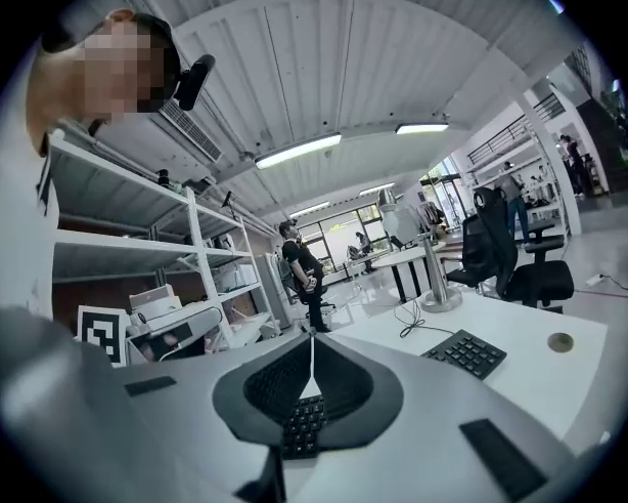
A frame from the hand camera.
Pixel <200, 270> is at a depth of 0.98 m.
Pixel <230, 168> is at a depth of 2.03 m.
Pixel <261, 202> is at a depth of 3.51 m.
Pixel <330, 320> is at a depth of 2.52 m.
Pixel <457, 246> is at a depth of 3.34 m.
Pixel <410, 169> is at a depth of 3.67 m.
